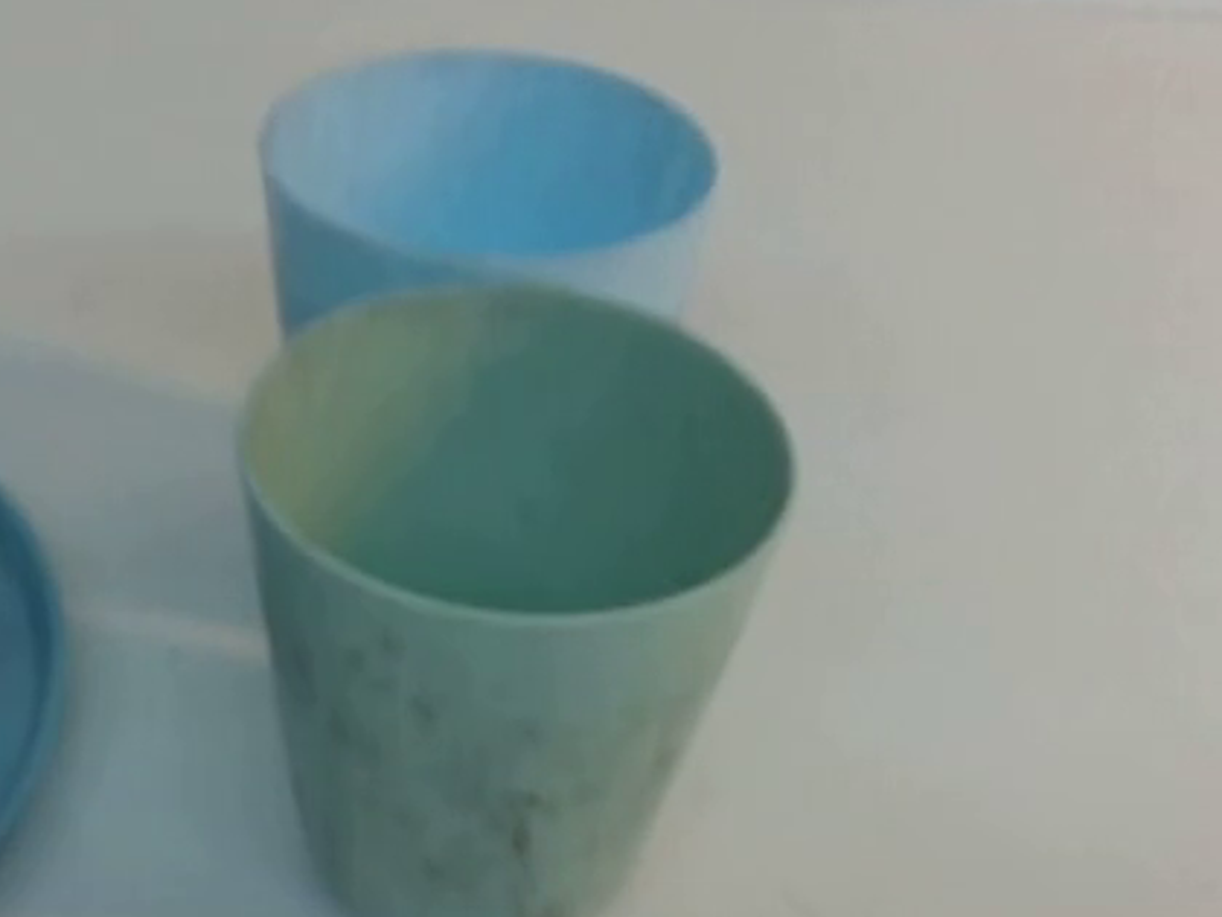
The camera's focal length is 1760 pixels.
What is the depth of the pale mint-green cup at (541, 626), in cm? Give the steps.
Real size: about 10.1 cm
Endpoints: (491, 290), (585, 915)
Apparent size = sqrt((585 - 491)^2 + (915 - 290)^2) = 632 px
Distance from the camera = focal length * real size / apparent size = 1760 * 10.1 / 632 = 28.1 cm
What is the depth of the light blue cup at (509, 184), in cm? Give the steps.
Real size: about 8.3 cm
Endpoints: (267, 194), (714, 177)
Apparent size = sqrt((714 - 267)^2 + (194 - 177)^2) = 447 px
Distance from the camera = focal length * real size / apparent size = 1760 * 8.3 / 447 = 32.7 cm
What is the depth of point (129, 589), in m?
0.349
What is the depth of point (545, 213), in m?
0.330
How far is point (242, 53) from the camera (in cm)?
51.2
